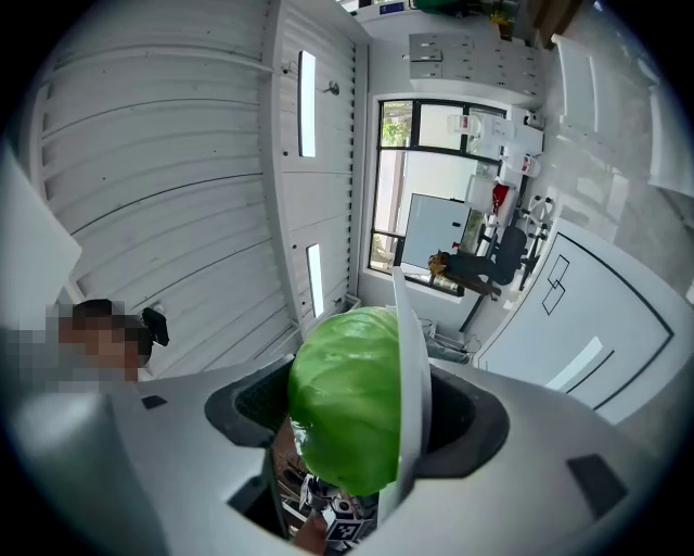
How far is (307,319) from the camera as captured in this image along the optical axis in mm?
2704

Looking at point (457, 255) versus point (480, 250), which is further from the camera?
point (480, 250)

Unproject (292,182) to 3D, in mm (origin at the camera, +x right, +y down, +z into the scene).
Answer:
(-640, -1053, 1638)

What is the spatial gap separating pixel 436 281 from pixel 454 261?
1.726 meters

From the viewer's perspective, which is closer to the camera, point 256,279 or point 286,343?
point 256,279

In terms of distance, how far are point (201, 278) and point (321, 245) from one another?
1.660 metres

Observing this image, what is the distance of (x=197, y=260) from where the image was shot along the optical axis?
105.4 cm

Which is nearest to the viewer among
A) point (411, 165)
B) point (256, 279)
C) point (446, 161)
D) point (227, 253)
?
point (227, 253)

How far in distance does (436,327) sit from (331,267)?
252.4 cm

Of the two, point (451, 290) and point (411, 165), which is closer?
point (411, 165)

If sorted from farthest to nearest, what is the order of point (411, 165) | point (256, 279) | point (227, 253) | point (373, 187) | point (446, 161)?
point (373, 187), point (411, 165), point (446, 161), point (256, 279), point (227, 253)

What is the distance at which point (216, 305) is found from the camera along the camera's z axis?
1.293 m

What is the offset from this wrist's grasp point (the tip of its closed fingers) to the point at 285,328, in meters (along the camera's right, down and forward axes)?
(-0.928, 0.707, 2.157)

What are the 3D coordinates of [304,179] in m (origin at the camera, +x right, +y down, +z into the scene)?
(-0.539, -1.162, 1.757)

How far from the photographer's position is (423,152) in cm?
212.0

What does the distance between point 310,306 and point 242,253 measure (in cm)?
152.2

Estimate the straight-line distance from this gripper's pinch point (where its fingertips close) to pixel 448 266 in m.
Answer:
1.693

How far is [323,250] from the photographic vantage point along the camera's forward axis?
254.3 centimetres

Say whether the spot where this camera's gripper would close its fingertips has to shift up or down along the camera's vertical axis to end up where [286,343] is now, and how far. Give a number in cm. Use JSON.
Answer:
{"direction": "down", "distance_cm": 99.6}

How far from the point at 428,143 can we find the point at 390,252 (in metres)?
2.087

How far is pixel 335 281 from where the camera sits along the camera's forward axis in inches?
125.63

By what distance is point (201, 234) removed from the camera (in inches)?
40.29

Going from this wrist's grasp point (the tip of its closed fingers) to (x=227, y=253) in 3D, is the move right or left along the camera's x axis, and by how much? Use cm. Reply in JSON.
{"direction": "left", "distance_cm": 109.7}

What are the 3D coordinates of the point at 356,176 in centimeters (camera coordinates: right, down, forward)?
(11.8, -171.4, 254.2)

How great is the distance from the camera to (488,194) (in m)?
1.439

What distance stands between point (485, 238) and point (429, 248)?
2.942ft

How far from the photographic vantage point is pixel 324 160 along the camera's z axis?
1.919m
